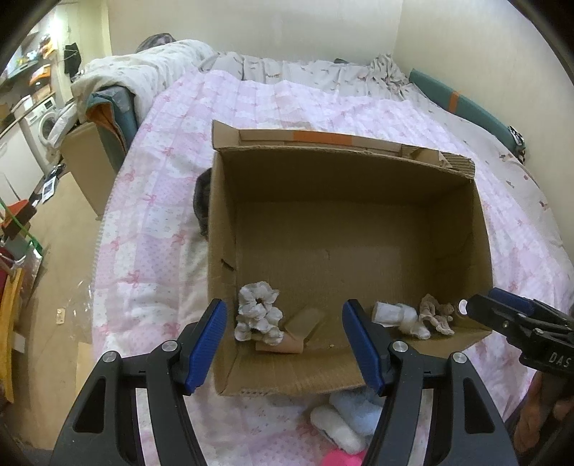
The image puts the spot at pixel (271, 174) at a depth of 19 cm.
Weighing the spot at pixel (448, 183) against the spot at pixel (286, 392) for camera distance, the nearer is the spot at pixel (286, 392).
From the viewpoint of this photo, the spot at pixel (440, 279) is 25 cm away.
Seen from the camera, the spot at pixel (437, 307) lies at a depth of 23 cm.
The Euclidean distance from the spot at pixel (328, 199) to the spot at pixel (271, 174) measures 9 cm.
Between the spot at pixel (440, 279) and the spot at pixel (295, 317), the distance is 21 cm.
